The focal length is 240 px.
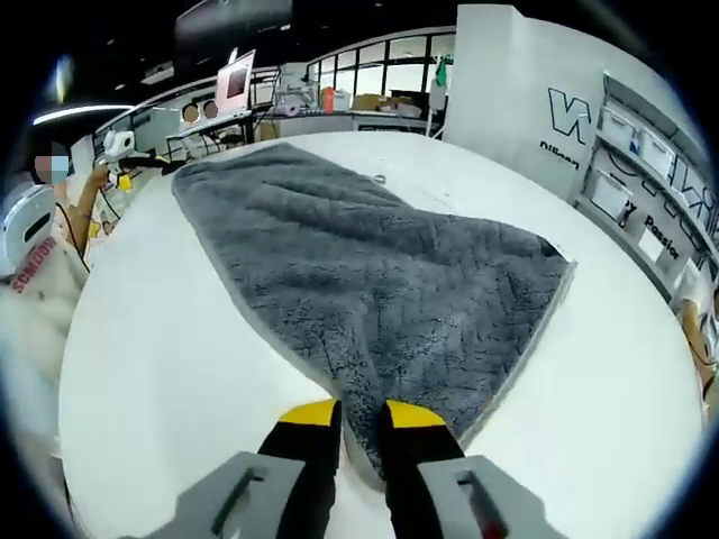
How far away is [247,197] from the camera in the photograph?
0.886 feet

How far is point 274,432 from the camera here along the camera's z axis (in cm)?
7.4

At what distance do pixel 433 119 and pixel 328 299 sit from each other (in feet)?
9.302

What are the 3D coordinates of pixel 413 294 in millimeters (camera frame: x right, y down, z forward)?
(40, 5, 172)

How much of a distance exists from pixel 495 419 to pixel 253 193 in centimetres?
34.0

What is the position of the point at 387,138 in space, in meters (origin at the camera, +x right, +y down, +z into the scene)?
(0.100, -0.559, 0.752)

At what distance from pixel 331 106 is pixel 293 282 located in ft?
8.206

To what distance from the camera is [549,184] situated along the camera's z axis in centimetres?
162.2

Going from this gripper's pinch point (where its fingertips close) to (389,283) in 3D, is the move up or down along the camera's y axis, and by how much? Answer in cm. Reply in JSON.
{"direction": "up", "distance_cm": 5.9}

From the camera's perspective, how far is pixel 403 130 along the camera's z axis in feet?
6.915

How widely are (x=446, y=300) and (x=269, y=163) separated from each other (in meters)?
0.431

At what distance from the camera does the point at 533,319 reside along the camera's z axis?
151 mm

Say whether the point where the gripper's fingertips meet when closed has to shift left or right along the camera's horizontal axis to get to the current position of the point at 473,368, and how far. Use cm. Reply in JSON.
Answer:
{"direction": "right", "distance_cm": 5.9}

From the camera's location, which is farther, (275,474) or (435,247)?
(435,247)

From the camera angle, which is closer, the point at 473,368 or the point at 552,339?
the point at 473,368

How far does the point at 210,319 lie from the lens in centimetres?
15.7

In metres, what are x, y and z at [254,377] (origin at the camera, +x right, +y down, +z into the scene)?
(-0.066, 0.056, 0.130)

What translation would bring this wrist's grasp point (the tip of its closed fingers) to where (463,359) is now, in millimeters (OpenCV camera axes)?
(54, -10, 7)

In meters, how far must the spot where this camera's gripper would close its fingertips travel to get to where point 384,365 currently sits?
0.012

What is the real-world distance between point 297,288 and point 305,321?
32mm

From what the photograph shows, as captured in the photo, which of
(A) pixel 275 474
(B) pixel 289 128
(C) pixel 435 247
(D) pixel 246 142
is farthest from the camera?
(B) pixel 289 128

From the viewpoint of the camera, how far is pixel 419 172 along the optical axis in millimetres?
437

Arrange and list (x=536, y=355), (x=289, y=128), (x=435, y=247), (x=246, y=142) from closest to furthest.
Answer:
1. (x=536, y=355)
2. (x=435, y=247)
3. (x=246, y=142)
4. (x=289, y=128)

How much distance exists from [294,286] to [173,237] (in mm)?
221

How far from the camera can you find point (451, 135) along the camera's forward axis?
2.153 m

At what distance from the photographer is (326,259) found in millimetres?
195

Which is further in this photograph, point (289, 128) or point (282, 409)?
point (289, 128)
